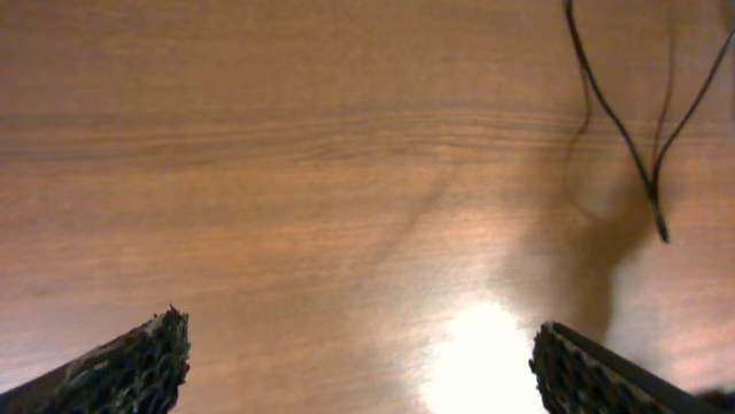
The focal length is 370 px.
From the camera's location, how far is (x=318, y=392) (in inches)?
13.04

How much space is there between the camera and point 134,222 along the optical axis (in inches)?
11.35

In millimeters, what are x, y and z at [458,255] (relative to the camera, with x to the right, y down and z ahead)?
(88, 47, 364)

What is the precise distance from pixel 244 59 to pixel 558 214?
13.49 inches

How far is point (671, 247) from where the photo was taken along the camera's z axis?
0.44 metres

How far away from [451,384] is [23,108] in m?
0.42

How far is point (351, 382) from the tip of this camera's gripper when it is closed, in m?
0.27

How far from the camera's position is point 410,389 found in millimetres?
355

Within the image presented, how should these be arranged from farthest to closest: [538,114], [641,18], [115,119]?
1. [641,18]
2. [538,114]
3. [115,119]

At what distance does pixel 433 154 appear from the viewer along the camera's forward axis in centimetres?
35.4

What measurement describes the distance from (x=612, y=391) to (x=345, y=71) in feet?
1.02

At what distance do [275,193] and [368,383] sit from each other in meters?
0.19

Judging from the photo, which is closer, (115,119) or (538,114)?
(115,119)

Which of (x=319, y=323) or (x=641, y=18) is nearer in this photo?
(x=319, y=323)

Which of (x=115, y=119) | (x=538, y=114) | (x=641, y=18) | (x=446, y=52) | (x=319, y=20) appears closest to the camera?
(x=115, y=119)

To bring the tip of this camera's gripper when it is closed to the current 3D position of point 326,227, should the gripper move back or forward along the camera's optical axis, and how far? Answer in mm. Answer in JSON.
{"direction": "forward", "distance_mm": 233}

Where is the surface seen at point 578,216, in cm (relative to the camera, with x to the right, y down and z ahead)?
(22.7, 1.0, 40.1)

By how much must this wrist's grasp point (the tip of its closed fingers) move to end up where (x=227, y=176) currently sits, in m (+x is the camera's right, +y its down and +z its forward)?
(-0.114, -0.059, 0.211)

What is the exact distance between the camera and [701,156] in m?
0.45

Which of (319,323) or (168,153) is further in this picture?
(319,323)

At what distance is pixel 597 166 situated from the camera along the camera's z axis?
407mm

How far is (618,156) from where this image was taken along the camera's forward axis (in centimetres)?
41.4

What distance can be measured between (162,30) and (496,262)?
361 millimetres

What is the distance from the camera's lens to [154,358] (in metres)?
0.08

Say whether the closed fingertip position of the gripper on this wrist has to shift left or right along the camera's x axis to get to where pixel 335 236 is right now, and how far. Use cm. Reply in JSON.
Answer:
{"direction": "left", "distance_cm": 2.8}

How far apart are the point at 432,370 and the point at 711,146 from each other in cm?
43.8

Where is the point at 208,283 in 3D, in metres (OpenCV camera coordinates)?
(-0.131, 0.062, 0.304)
